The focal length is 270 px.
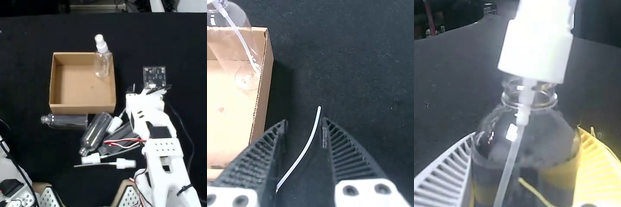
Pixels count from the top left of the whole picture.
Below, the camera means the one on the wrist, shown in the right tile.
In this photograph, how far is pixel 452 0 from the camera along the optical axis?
143.4cm

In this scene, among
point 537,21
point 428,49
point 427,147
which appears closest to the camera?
point 537,21

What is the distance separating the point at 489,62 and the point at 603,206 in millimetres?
302

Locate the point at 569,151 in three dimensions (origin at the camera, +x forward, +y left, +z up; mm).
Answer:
(98, -19, -18)

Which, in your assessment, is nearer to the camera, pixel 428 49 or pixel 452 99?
pixel 452 99

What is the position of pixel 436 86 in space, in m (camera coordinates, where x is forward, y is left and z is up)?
(0.305, 0.092, 0.019)

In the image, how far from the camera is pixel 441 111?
268mm

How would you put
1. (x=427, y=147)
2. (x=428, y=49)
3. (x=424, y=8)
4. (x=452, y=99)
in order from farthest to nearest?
(x=424, y=8), (x=428, y=49), (x=452, y=99), (x=427, y=147)

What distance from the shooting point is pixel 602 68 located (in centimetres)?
34.6

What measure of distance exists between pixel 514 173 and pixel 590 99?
21.2 centimetres

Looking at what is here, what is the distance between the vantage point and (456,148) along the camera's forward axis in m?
0.11

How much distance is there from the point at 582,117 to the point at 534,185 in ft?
0.58

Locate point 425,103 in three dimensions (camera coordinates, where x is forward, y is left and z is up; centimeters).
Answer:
(27.9, 9.5, 0.0)

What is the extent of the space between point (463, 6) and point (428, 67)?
4.179 ft

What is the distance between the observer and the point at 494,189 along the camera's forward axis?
0.10 m

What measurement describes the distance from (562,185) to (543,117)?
24 millimetres

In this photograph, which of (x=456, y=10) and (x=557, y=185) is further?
(x=456, y=10)

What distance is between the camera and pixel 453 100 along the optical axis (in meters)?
0.28

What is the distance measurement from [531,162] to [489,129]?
2.1 centimetres

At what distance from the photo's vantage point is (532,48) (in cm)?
8.6

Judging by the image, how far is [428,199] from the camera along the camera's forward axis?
0.09 m

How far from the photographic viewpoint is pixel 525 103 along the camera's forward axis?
0.09 m

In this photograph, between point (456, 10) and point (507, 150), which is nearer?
point (507, 150)
